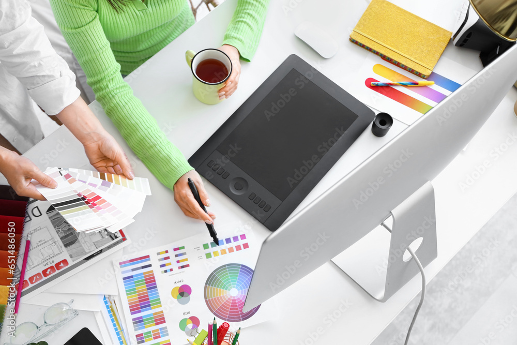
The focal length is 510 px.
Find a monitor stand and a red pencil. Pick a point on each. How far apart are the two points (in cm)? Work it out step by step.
Monitor stand: pixel (391, 246), depth ≈ 94.2 cm
Red pencil: pixel (23, 273), depth ≈ 97.7 cm
Difference across the image ≈ 69.3 cm
Depth difference = 97.7 − 94.2 = 3.5 cm
Straight-line distance = √(difference across the image² + depth difference²) = √(69.3² + 3.5²) = 69.4 cm
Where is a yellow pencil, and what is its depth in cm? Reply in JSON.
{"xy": [404, 84], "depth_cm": 116.6}
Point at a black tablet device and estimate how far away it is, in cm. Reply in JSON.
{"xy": [282, 141], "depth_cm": 109.2}
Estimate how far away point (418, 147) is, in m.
0.803
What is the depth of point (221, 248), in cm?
102.3
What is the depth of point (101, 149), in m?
1.048
